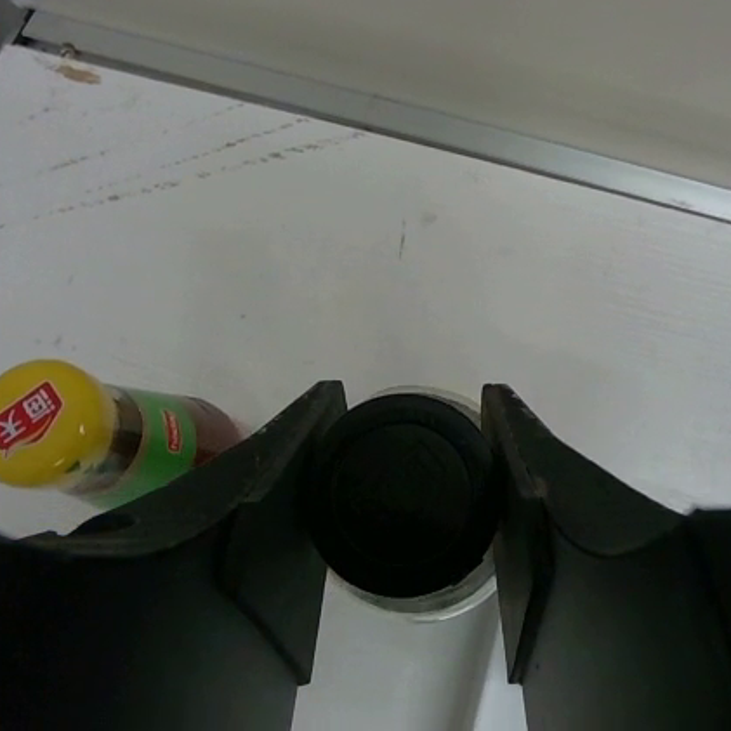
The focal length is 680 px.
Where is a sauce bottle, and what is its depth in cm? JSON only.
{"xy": [66, 431], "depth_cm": 17.1}
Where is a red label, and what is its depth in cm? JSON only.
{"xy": [26, 419], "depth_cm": 17.0}
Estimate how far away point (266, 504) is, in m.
0.086
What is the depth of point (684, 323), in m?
0.376
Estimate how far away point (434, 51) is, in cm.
38.1
